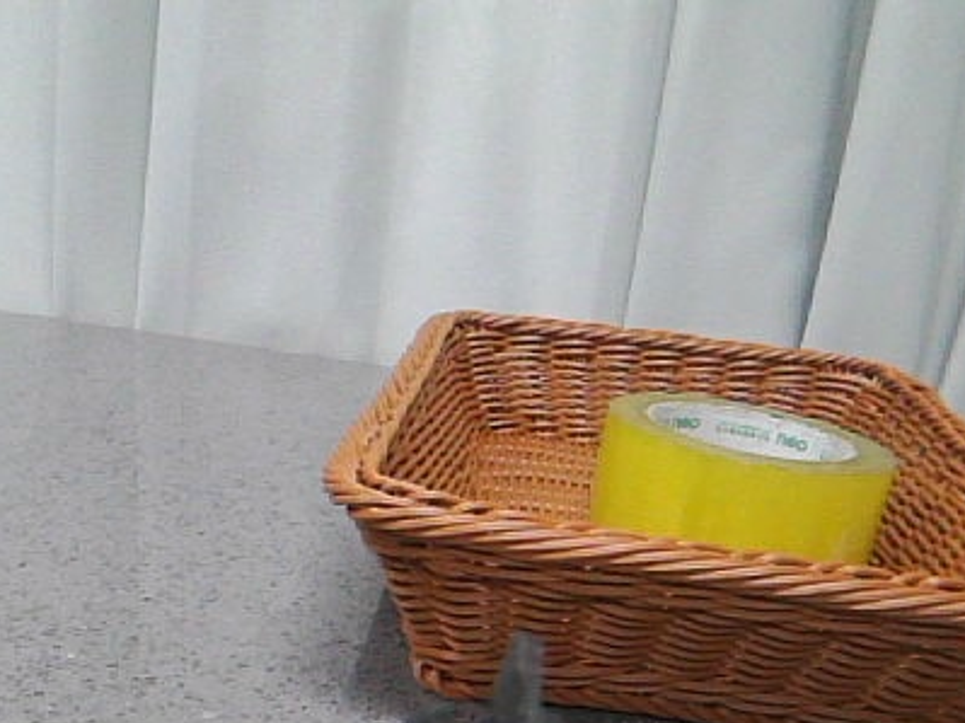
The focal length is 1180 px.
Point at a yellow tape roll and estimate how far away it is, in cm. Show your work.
Location: (712, 470)
Edges: (601, 449), (884, 503)
Size in pixels = √((884 - 601)² + (503 - 449)²) = 288 px
Real size ≈ 10.5 cm
Depth = focal length · real size / size in pixels = 1180 · 10.5 / 288 = 43.0 cm
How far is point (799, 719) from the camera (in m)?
0.35
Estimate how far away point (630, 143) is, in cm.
72.9
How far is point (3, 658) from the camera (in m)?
0.35
